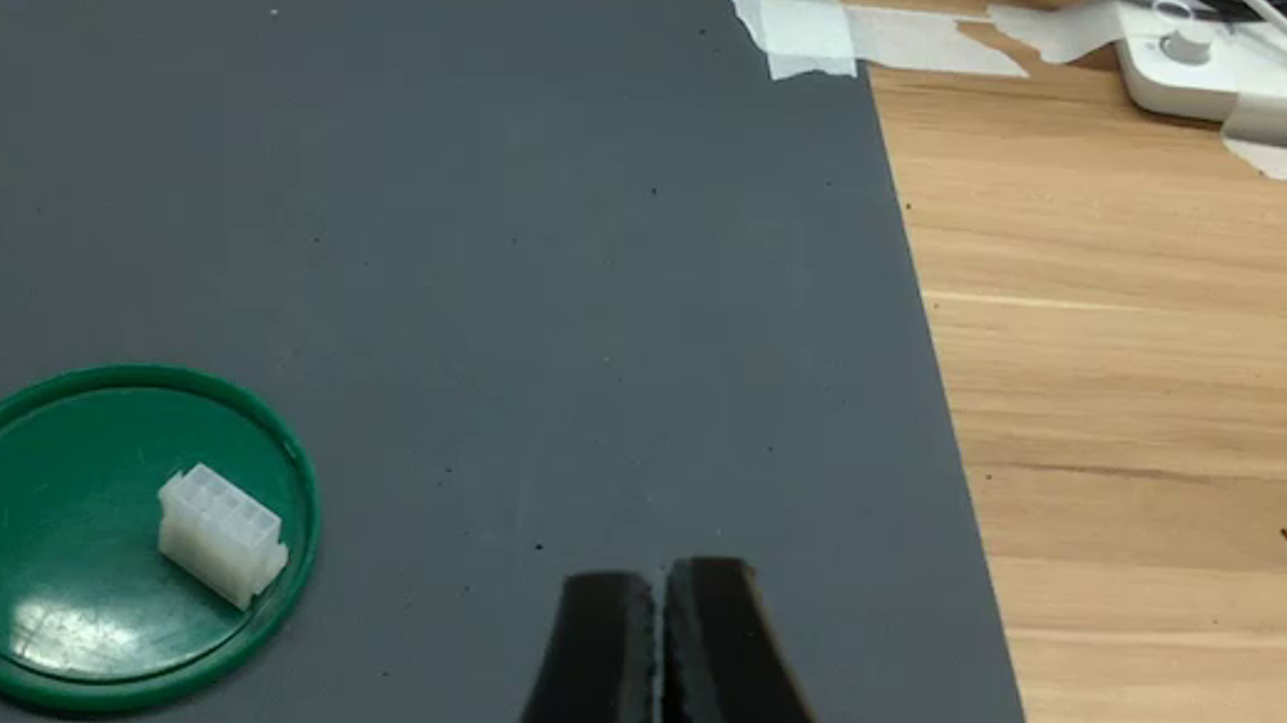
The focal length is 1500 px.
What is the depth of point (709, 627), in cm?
15.0
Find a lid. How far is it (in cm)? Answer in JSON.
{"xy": [36, 627], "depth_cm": 31.9}
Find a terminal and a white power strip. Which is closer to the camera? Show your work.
Terminal: pixel (222, 532), depth ≈ 32.1 cm
White power strip: pixel (1233, 58), depth ≈ 50.5 cm
Comparison: 32.1 < 50.5
Closer to the camera: terminal
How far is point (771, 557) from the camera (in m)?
0.361
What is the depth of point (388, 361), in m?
0.385
